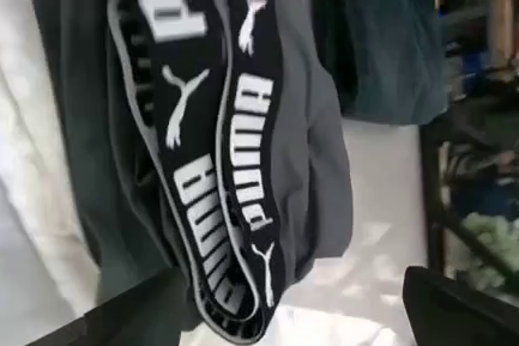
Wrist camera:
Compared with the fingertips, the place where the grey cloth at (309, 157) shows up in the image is higher.
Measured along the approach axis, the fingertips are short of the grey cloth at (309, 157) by 12.3cm.
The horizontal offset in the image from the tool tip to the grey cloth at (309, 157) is 1.8cm right.
